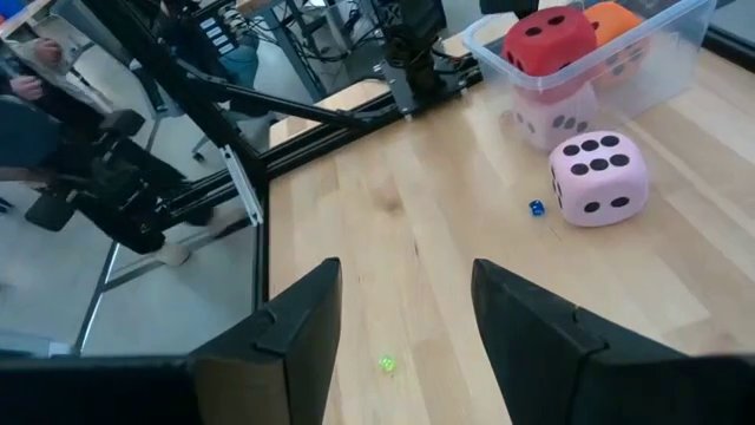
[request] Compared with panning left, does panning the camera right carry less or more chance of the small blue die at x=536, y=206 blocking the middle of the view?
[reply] more
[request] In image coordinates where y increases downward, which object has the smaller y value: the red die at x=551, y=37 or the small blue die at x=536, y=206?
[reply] the red die
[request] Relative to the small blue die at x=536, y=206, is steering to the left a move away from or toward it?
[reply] away from
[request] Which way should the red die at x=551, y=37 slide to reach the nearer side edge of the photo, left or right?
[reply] right
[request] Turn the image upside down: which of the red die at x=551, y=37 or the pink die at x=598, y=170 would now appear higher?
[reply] the pink die
